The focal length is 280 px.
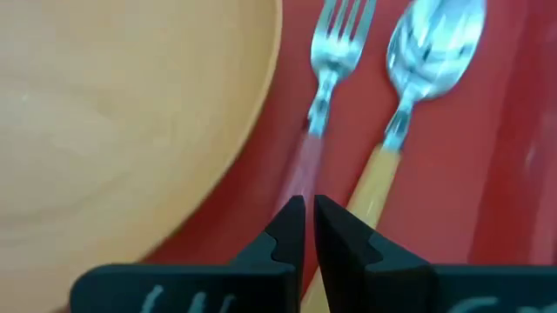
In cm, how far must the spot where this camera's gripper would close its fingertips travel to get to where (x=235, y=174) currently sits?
3.8

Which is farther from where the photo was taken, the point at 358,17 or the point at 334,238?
the point at 358,17

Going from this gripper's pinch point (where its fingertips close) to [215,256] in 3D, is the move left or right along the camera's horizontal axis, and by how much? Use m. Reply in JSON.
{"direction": "left", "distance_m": 0.038}

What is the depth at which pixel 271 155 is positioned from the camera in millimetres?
131

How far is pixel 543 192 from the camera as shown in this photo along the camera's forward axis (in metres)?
0.13

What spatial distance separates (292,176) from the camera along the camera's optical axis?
126 millimetres

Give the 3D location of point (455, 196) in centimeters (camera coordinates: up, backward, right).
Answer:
(-1.9, -12.9, 8.1)

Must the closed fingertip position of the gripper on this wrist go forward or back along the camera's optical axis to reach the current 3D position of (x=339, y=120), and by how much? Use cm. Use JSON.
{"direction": "forward", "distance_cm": 2.7}

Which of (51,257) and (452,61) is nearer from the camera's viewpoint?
(51,257)

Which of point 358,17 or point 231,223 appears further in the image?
point 358,17

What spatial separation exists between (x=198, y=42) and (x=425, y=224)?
0.458 feet

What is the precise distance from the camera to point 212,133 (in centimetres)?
12.4

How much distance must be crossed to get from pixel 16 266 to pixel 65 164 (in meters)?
0.04

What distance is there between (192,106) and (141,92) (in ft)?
0.09

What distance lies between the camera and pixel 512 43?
0.15 m

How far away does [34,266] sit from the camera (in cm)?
10.7

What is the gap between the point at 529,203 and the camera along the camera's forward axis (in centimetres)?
12.7

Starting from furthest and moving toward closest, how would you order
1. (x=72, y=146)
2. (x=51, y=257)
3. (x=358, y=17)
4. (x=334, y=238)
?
(x=358, y=17), (x=72, y=146), (x=51, y=257), (x=334, y=238)

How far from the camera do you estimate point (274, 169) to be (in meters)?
0.13

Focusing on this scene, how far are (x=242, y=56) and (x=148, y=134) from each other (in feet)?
0.19

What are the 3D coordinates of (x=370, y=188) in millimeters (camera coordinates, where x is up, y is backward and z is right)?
(-14, -123, 40)

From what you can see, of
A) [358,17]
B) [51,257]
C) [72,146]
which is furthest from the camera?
[358,17]

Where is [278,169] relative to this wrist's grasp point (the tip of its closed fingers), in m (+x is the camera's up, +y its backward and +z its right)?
(0.013, -0.021, -0.011)

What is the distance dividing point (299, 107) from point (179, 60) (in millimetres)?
65

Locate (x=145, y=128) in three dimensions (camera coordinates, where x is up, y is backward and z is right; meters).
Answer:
(0.014, -0.132, -0.063)

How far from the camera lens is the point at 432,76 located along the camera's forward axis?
0.449ft

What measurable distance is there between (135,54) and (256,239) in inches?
4.86
